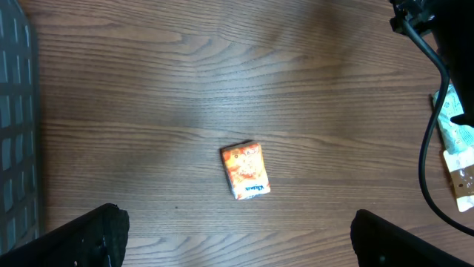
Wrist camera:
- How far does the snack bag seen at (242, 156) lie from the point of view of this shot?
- 32.5 cm.
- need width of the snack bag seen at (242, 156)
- 5.1 cm.
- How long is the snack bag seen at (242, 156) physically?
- 7.8 cm.
